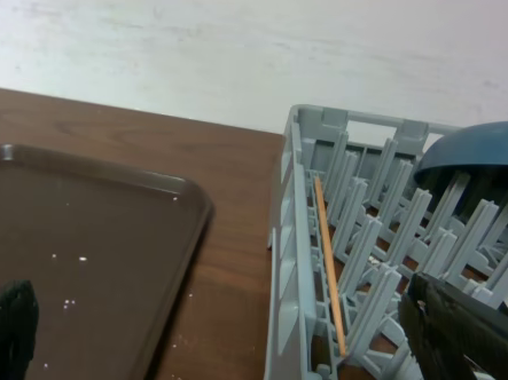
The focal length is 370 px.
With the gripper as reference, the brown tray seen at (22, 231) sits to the left.
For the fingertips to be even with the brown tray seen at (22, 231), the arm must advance 22.3cm.
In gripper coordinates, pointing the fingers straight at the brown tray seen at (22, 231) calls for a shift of 18.2cm to the left and 12.6cm down.
